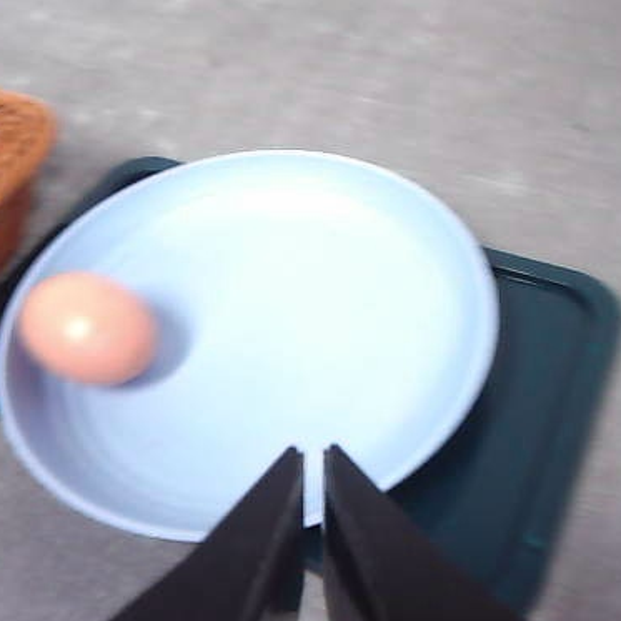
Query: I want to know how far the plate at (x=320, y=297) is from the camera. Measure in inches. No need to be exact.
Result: Roughly 13 inches.
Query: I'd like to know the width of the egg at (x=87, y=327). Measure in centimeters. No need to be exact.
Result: Roughly 5 centimeters.
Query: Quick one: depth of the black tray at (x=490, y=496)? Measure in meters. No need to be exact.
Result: Roughly 0.27 meters.
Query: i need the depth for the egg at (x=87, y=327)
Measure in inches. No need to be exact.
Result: Roughly 11 inches.
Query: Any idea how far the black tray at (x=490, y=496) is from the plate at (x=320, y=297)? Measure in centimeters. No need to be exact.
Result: Roughly 11 centimeters.
